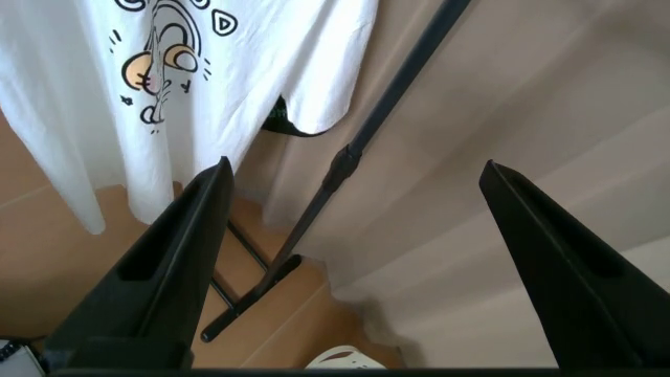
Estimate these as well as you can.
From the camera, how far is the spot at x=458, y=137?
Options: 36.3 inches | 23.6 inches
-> 23.6 inches
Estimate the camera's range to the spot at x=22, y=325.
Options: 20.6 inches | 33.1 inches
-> 33.1 inches
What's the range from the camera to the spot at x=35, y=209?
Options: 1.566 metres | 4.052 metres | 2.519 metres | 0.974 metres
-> 0.974 metres
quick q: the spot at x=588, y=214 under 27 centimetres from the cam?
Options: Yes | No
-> No
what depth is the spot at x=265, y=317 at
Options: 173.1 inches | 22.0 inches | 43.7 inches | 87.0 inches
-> 43.7 inches
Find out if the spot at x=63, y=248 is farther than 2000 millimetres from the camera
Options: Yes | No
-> No
